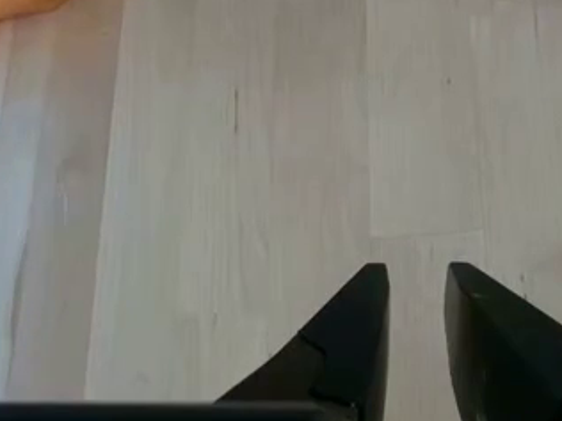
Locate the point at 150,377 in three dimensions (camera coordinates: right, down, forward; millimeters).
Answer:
(-58, 75, 271)

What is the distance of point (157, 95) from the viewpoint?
0.306 metres

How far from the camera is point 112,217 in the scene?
30.1 cm

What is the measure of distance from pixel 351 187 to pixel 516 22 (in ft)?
0.327

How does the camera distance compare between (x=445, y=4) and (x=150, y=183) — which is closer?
(x=445, y=4)

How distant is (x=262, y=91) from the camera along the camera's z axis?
0.915 ft

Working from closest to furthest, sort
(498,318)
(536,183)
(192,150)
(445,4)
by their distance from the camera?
(498,318), (536,183), (445,4), (192,150)

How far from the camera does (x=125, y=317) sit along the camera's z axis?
284mm

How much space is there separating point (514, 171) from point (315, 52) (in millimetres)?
110

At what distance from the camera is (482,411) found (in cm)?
7.9

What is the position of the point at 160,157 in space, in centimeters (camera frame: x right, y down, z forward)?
(-5.8, -2.7, 29.6)

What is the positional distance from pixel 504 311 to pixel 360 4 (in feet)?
0.717

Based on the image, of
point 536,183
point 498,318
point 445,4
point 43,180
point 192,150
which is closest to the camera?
point 498,318

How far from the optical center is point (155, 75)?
310 mm

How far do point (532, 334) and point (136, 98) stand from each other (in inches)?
10.79

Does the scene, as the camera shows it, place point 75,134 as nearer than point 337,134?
No

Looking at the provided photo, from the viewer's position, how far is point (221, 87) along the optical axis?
0.290 meters

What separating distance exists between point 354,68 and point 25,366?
0.217 meters

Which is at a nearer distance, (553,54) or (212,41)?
(553,54)

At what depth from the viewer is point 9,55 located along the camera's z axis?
36.1 cm

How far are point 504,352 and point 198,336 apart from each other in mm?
210

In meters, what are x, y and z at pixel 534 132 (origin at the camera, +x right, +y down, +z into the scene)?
(0.101, -0.031, 0.219)

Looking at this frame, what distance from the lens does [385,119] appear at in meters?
0.248
